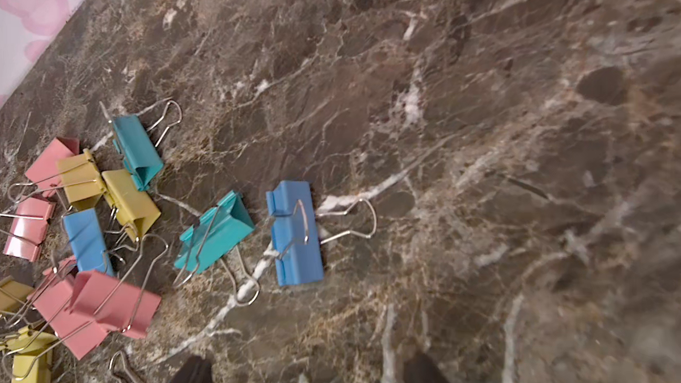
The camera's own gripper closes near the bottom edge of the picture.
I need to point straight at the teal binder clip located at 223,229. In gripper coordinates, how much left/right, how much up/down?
Aligning the claw with the teal binder clip located at 223,229 in the gripper frame takes 0.048 metres to the left and 0.032 metres down.

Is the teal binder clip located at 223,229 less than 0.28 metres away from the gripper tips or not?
yes

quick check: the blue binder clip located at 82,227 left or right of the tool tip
It's left for the blue binder clip located at 82,227.

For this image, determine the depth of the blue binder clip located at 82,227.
Depth: 0.255 metres.

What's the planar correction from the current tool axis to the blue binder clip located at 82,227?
The alignment correction needed for the blue binder clip located at 82,227 in the gripper frame is 0.160 metres to the left and 0.058 metres down.

